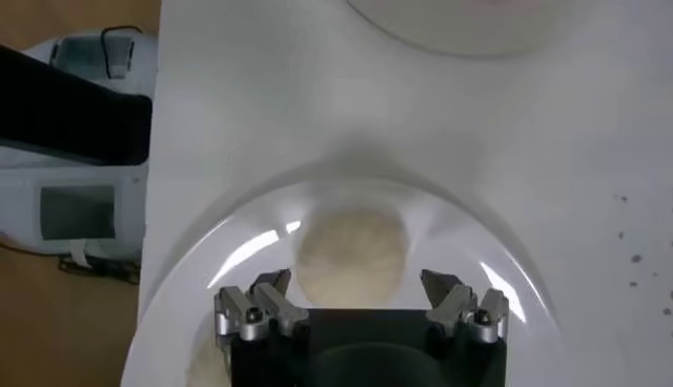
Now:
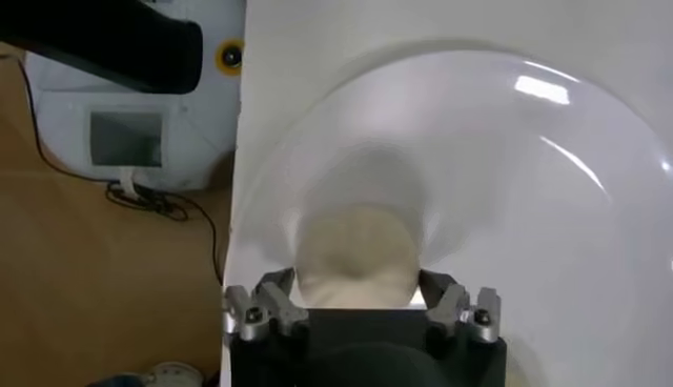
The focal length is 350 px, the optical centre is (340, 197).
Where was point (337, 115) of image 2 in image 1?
[223, 239]
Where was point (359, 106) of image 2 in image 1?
[243, 230]
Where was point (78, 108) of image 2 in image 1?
[27, 184]
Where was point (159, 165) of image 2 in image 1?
[112, 236]
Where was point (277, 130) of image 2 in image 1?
[177, 248]
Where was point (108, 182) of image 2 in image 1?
[60, 256]
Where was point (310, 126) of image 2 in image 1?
[198, 252]
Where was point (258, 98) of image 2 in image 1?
[159, 219]
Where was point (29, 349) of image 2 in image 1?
out of view
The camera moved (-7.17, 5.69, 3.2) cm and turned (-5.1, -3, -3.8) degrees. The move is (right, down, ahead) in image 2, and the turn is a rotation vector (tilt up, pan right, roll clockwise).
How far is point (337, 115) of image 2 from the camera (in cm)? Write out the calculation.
In image 1: (223, 239)
Lens distortion: small
Corrected for the turn = (223, 239) rotated by (5.1, 3, 3.8) degrees = (242, 200)
Parallax in x = 242 − 337 = -95 px
Pixels from centre = 242 − 340 = -98 px
Depth = (focal length × move right − pixels from centre × move ahead) / parallax = (350 × (-7.17) − (-98) × 3.2) / (-95) = (-2509.5 − (-313.6)) / (-95) = -2195.9 / (-95) = 23.1 cm
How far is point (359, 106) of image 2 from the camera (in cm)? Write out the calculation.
In image 1: (243, 230)
Lens distortion: small
Corrected for the turn = (243, 230) rotated by (5.1, 3, 3.8) degrees = (262, 193)
Parallax in x = 262 − 359 = -97 px
Pixels from centre = 262 − 340 = -78 px
Depth = (focal length × move right − pixels from centre × move ahead) / parallax = (350 × (-7.17) − (-78) × 3.2) / (-97) = (-2509.5 − (-249.6)) / (-97) = -2259.9 / (-97) = 23.3 cm
